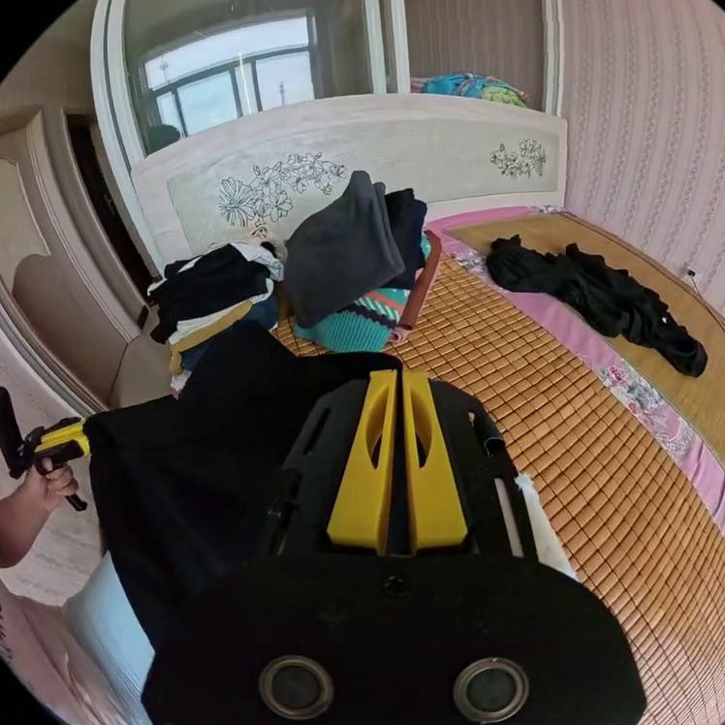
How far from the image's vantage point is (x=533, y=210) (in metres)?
0.990

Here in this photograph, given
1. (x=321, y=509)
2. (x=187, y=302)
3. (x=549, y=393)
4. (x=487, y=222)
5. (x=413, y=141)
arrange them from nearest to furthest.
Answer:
(x=321, y=509) → (x=549, y=393) → (x=187, y=302) → (x=413, y=141) → (x=487, y=222)

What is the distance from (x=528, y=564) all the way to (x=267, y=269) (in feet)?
2.277

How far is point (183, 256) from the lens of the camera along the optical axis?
2.305 ft

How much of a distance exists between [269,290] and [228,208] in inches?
12.62

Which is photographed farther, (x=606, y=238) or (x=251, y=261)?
(x=606, y=238)

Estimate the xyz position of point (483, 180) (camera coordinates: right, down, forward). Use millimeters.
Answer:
(448, -717, 858)

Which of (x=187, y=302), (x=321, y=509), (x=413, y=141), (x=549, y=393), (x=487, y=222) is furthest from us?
(x=487, y=222)

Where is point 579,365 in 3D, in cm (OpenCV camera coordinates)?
(45.3, 0.4, 45.6)

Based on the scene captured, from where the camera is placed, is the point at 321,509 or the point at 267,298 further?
the point at 267,298

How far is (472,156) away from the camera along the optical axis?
30.75 inches

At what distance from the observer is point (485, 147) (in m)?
0.767

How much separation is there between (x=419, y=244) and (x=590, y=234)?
1058 millimetres

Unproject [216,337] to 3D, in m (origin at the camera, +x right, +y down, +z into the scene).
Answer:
(-0.340, -0.058, 0.590)

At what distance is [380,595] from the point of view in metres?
0.041

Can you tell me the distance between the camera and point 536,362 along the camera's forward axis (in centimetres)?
48.1

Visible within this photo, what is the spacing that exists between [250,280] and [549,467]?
702mm

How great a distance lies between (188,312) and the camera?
556 millimetres

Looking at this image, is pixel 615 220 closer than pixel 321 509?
No

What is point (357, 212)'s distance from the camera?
0.406 meters

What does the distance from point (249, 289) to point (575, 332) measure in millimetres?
774

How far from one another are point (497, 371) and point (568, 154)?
132.3 centimetres

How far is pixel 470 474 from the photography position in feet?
0.222
